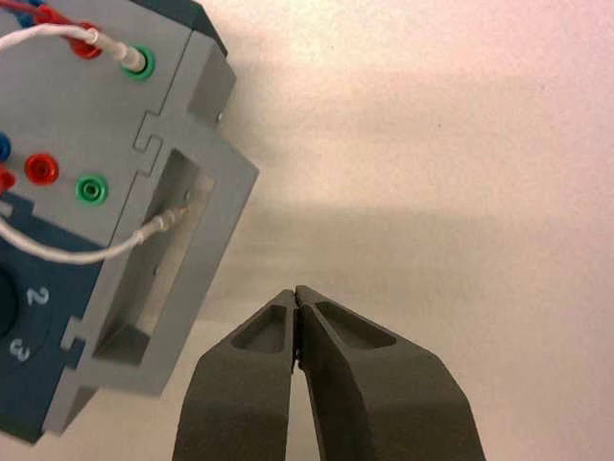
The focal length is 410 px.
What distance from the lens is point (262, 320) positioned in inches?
4.15

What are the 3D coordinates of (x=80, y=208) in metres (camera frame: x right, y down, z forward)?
(-0.097, -0.009, 0.167)

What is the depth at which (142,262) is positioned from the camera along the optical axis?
0.20 metres

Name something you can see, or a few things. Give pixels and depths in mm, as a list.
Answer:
- grey handle [200,230]: 174 mm

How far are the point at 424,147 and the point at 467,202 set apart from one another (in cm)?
4.3

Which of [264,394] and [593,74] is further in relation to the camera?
[593,74]

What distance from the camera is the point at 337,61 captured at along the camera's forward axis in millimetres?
243

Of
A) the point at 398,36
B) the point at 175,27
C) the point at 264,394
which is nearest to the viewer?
the point at 264,394

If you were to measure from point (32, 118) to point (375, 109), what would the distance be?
0.18 metres

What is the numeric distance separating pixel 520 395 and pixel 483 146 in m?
0.17

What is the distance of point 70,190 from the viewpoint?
0.17 metres

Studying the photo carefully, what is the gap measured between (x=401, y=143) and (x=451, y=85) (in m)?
0.04

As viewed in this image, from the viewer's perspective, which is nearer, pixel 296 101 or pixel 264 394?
pixel 264 394

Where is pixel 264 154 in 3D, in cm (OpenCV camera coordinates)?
(-2.7, -4.7, 25.0)

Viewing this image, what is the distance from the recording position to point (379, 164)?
254mm

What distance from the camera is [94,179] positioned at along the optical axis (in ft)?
0.54

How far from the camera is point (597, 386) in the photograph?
28.1cm

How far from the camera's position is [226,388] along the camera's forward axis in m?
0.07
